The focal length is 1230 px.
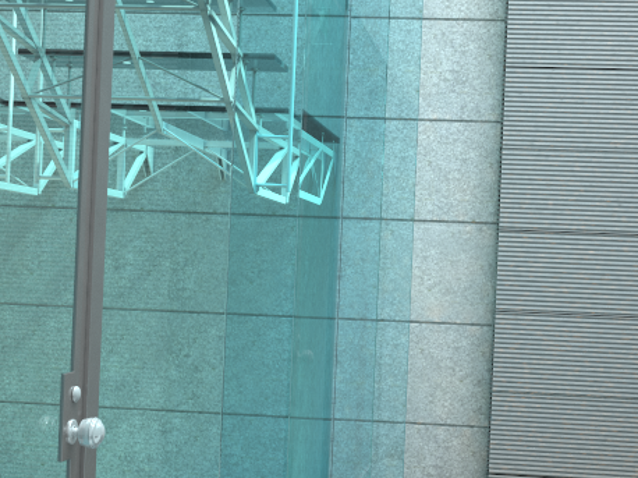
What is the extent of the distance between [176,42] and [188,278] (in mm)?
515

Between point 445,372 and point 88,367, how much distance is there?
2.93 m

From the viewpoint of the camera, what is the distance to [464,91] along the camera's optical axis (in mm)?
4904

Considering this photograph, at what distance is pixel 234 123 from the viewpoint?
10.2 feet

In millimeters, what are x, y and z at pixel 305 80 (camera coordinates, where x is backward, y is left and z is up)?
(-3077, 32, 393)

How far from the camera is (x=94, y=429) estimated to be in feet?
6.64

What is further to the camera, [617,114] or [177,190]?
[617,114]

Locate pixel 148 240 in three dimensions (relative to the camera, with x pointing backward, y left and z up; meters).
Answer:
(-2.43, 0.33, 0.00)

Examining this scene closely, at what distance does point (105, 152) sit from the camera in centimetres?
215

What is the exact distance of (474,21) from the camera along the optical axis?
4907mm

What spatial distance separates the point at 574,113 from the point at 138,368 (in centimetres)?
271

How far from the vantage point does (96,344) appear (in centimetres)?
213

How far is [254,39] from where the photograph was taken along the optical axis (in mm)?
3100

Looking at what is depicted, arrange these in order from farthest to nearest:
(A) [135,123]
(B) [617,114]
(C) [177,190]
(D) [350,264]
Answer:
(B) [617,114] → (D) [350,264] → (C) [177,190] → (A) [135,123]

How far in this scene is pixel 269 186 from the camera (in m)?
3.08

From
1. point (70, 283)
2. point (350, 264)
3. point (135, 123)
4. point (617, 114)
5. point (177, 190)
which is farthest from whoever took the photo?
point (617, 114)

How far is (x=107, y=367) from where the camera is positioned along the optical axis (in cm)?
222

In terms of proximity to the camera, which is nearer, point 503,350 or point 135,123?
point 135,123

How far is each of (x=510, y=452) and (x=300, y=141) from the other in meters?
2.04

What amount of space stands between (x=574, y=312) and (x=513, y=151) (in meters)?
0.66

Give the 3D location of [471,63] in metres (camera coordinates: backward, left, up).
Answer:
(-4.90, -0.61, 0.70)

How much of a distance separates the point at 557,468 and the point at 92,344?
9.49 ft

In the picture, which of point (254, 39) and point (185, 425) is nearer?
point (185, 425)
